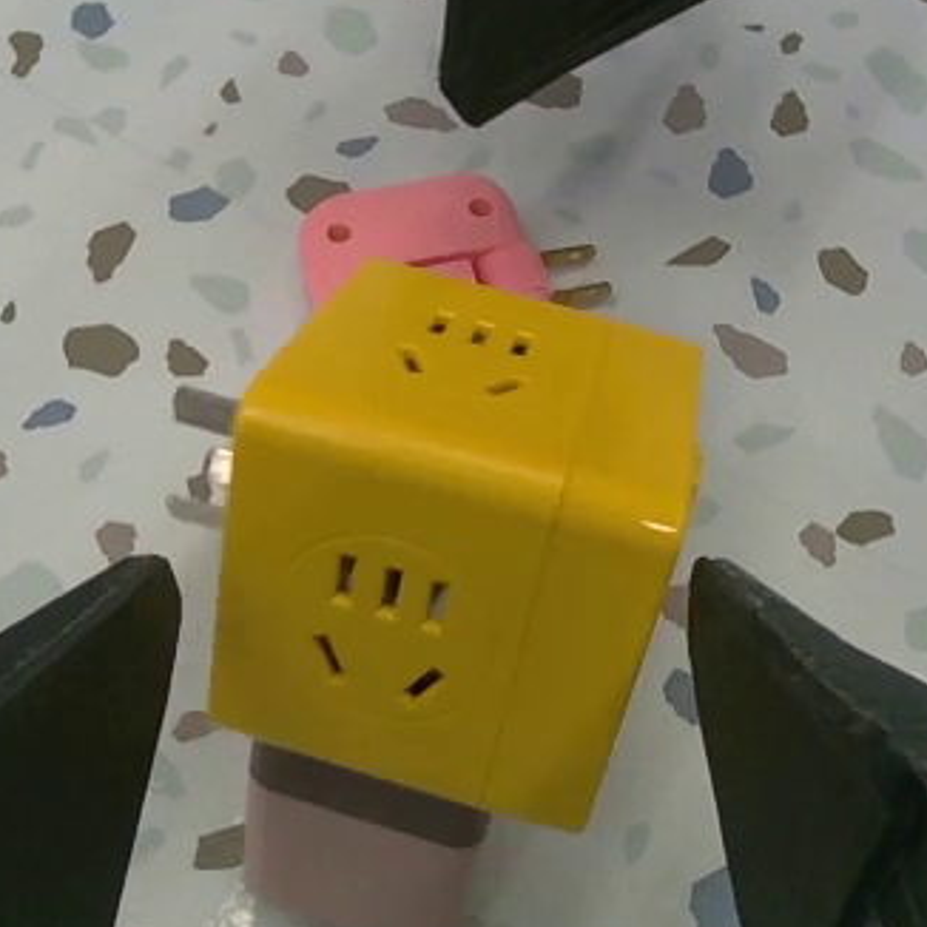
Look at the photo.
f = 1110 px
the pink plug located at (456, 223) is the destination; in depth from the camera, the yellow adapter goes farther
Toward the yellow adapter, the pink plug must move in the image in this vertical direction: down.
